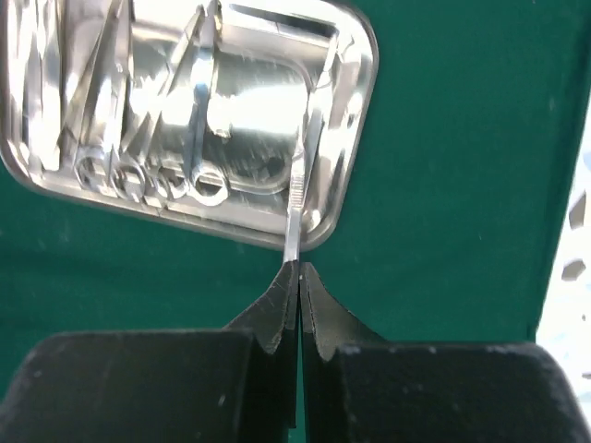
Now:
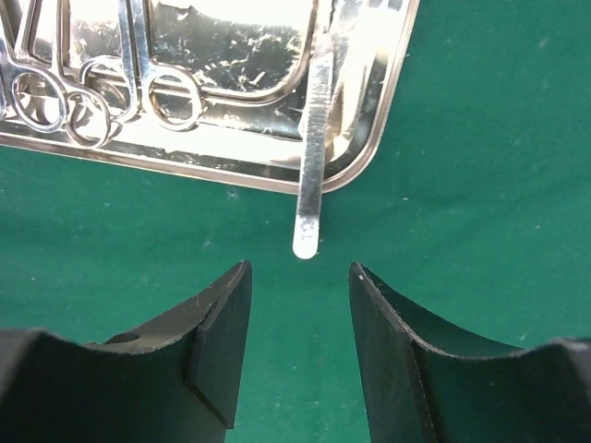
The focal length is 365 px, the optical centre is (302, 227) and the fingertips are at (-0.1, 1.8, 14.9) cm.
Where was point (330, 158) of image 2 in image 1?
[307, 228]
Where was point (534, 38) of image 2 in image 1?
[427, 165]
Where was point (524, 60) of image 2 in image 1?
[423, 177]
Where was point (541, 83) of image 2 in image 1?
[434, 189]
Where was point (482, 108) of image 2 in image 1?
[401, 204]
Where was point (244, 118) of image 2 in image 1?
[254, 201]
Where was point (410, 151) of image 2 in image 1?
[357, 229]
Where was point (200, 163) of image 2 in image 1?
[222, 227]
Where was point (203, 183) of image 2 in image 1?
[222, 241]
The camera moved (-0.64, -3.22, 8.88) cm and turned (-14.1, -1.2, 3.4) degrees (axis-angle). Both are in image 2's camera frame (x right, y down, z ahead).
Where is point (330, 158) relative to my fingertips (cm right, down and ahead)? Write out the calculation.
Same point in image 1: (307, 228)
Lens distortion: small
With the camera's turn undone = (307, 228) rotated by (14.1, 1.2, -3.4) degrees = (312, 136)
Shift in y = 136 - 158 = -22 px
Pixels from centre = 136 - 227 = -91 px
Depth = (focal length * move down - pixels from centre * move ahead) / shift = (365 * (-3.22) - (-91) * 8.88) / (-22) = (-1175.3 - (-808.08)) / (-22) = -367.22 / (-22) = 16.7 cm
Right of the camera = (x - centre x) * depth / focal length = (330 - 302) * 16.7 / 365 = 1.3 cm
Down from the camera = (y - centre y) * depth / focal length = (158 - 227) * 16.7 / 365 = -3.2 cm
From the fingertips = (right, down, depth) - fingertips = (1.3, -3.2, 16.7) - (-0.1, 1.8, 14.9) = (1.4, -5.0, 1.8) cm
Is that point where the fingertips would close? no
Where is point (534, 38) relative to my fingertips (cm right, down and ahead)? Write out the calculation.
Same point in image 1: (427, 165)
Lens distortion: small
With the camera's turn undone = (427, 165) rotated by (14.1, 1.2, -3.4) degrees = (439, 57)
Shift in x = 439 - 534 = -95 px
Pixels from centre = 439 - 302 = 137 px
Depth = (focal length * move right - pixels from centre * move ahead) / shift = (365 * (-0.64) - 137 * 8.88) / (-95) = (-233.6 - 1216.56) / (-95) = -1450.16 / (-95) = 15.3 cm
Right of the camera ≈ 9.9 cm
Down from the camera ≈ -8.1 cm
From the fingertips = (right, down, depth) - fingertips = (9.9, -8.1, 15.3) - (-0.1, 1.8, 14.9) = (10.0, -9.9, 0.4) cm
Is that point where the fingertips would close? no
